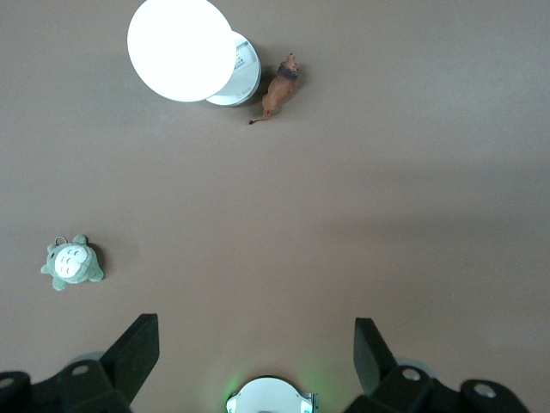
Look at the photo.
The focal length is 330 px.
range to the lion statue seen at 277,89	53 cm
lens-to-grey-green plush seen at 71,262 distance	61 cm
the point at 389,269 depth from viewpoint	65 cm
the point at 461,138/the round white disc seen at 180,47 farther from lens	the point at 461,138
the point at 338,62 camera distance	57 cm
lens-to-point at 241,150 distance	61 cm
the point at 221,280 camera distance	67 cm
